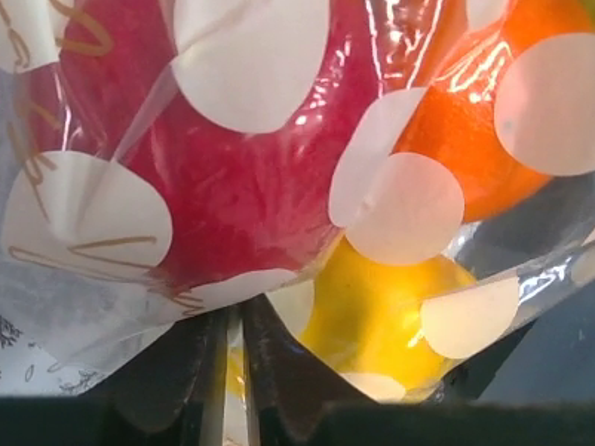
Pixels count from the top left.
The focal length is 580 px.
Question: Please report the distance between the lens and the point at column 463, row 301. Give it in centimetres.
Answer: Close to 14 centimetres.

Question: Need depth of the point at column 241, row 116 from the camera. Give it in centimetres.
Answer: 9 centimetres, roughly.

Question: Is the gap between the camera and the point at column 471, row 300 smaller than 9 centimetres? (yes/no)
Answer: no

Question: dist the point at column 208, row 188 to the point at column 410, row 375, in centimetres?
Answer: Roughly 8 centimetres.

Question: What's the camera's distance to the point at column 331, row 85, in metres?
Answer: I'd estimate 0.09 metres.

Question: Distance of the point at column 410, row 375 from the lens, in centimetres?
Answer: The depth is 14 centimetres.

